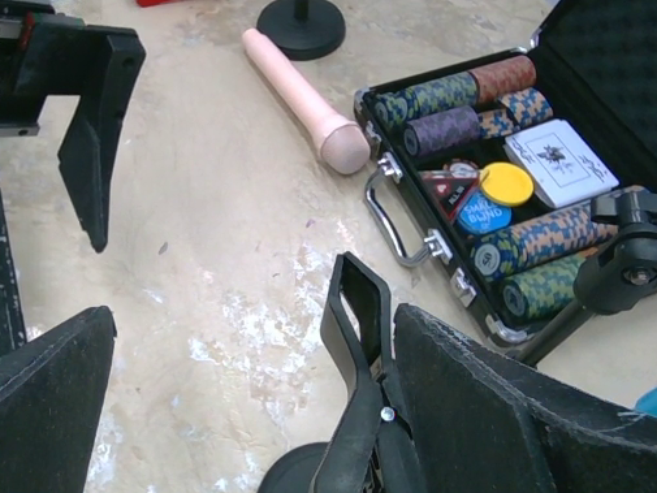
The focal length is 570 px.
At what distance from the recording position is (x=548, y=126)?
601 mm

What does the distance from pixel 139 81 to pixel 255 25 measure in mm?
166

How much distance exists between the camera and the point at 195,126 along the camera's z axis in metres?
0.613

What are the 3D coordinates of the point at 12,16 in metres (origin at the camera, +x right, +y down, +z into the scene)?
(-0.152, -0.111, 0.254)

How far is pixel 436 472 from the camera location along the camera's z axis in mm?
116

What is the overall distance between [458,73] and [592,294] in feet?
1.438

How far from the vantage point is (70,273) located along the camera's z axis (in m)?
0.508

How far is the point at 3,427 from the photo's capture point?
0.079 metres

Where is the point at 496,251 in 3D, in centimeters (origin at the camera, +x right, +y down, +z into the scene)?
(14.2, 0.5, 50.9)

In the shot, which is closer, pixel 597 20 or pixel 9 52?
pixel 9 52

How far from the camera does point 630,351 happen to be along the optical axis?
1.676 ft

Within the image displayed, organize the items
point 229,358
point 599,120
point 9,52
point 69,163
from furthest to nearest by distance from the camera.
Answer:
point 599,120, point 229,358, point 69,163, point 9,52

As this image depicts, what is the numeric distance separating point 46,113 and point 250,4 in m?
0.298

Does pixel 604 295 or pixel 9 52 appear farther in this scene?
pixel 9 52

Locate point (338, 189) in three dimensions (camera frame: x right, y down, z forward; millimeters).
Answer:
(8, -58, 580)

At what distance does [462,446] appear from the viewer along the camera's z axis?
10.1 cm

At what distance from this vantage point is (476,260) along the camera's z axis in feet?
1.725

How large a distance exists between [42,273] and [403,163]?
0.361m

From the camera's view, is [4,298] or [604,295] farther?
[4,298]

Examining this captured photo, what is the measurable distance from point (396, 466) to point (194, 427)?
0.328 metres

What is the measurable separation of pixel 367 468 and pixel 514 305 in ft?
1.212

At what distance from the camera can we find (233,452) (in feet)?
1.439

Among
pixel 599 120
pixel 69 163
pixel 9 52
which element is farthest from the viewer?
pixel 599 120
